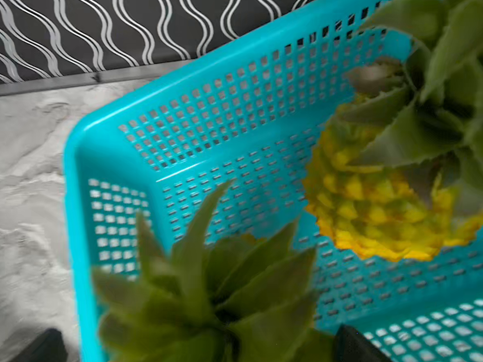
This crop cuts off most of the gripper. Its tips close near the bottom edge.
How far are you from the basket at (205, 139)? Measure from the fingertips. About 22.5cm.
